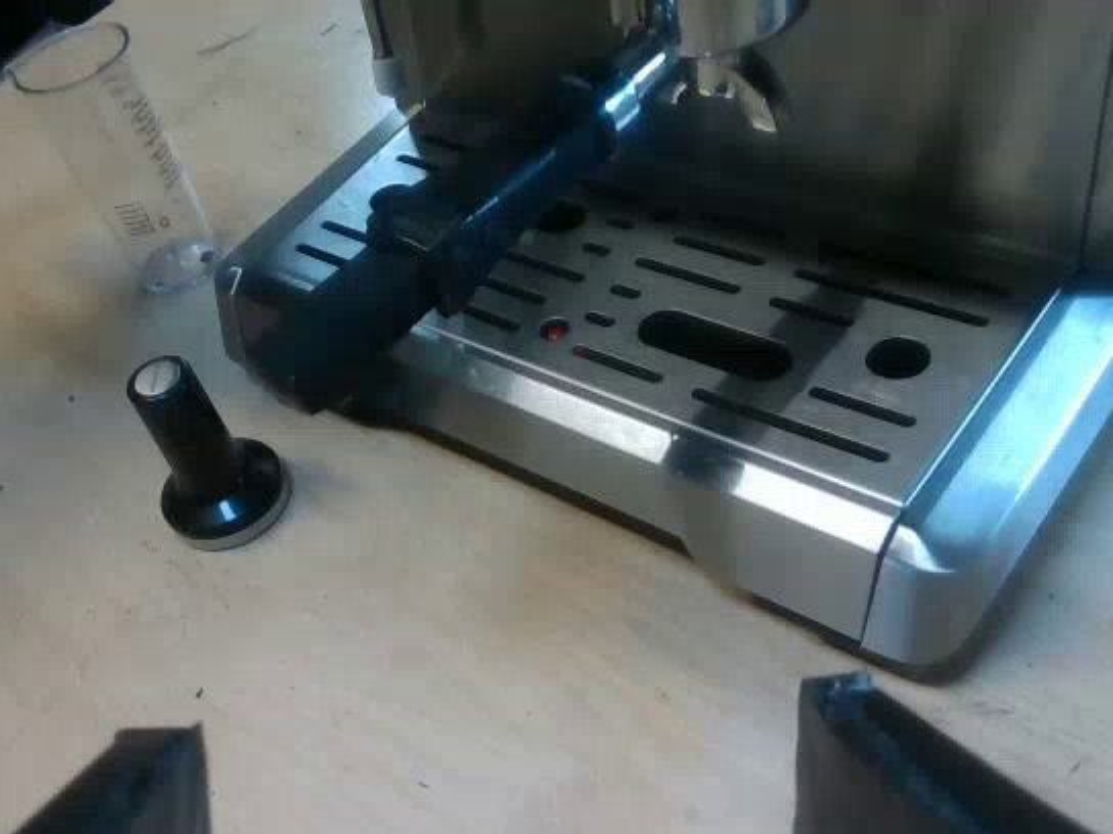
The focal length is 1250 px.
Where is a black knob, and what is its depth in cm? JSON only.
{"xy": [203, 481], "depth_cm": 47.8}
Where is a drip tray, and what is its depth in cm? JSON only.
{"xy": [725, 469], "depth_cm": 38.4}
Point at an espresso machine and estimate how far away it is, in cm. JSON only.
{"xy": [950, 123], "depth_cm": 39.5}
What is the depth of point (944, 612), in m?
0.359
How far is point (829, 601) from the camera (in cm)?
37.7
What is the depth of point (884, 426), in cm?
37.7
